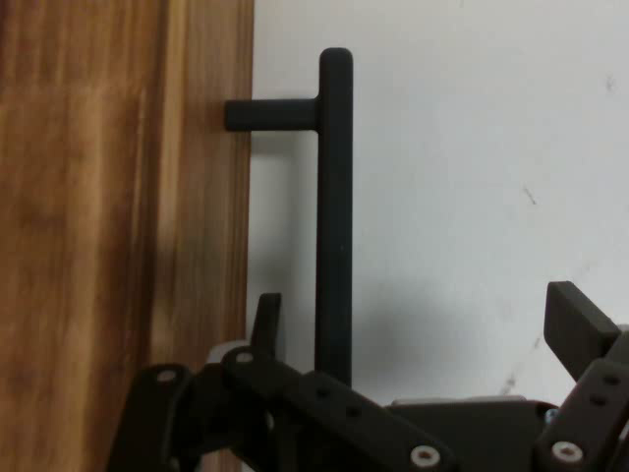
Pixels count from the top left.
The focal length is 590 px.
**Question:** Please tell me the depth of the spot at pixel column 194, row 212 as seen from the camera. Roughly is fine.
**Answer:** ~8 inches.

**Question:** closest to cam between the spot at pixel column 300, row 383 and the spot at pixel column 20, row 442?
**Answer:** The spot at pixel column 300, row 383.

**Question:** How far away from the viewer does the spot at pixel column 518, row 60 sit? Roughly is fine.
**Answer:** ~12 inches.

